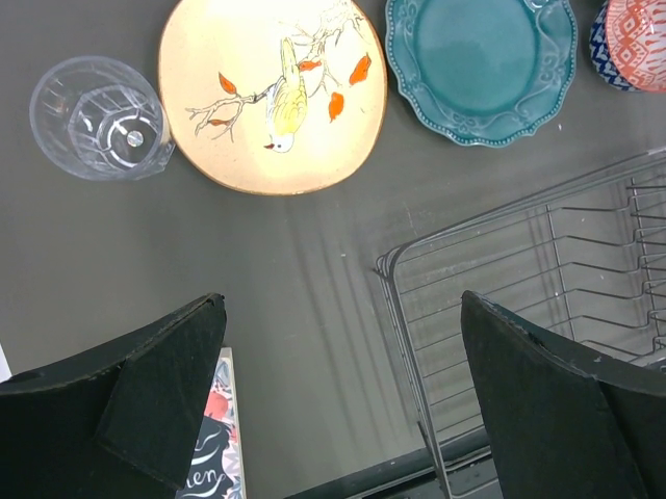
Q: In the wrist camera image, does the cream-yellow floral plate near (x=274, y=83) need to be moved right or left to be at the pink patterned bowl near (x=635, y=21)?
[a] left
[b] right
A: [b]
Q: is the robot's hand on the left or right of the teal scalloped plate near (x=484, y=68) in this shot?
[a] right
[b] left
A: [b]
